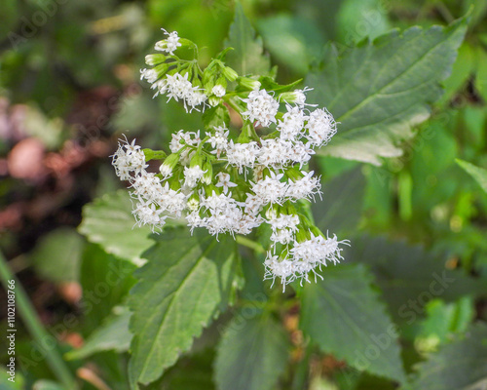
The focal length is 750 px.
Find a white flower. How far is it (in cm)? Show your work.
Pixel: (183, 91)
Edges: (166, 80), (205, 104)
Size in pixels = sqrt((205 - 166)^2 + (104 - 80)^2) = 46 px
Actual size ≈ 1.0 cm
Distance from the camera = focal length * actual size / size in pixels = 750 * 1.0 / 46 = 16.3 cm
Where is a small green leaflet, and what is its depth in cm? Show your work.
Pixel: (384, 89)
Edges: (319, 151), (464, 19)
Size in pixels = sqrt((464 - 319)^2 + (151 - 19)^2) = 196 px
Actual size ≈ 5.1 cm
Distance from the camera = focal length * actual size / size in pixels = 750 * 5.1 / 196 = 19.5 cm
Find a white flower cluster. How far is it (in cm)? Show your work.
Pixel: (236, 166)
Edges: (142, 76), (337, 261)
Size in pixels = sqrt((337 - 142)^2 + (261 - 76)^2) = 269 px
Actual size ≈ 6.2 cm
Distance from the camera = focal length * actual size / size in pixels = 750 * 6.2 / 269 = 17.3 cm
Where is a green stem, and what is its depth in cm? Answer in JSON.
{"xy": [250, 244], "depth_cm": 21.3}
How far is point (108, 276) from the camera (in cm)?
26.7
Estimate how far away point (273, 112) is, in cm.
16.8
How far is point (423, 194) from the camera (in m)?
0.309
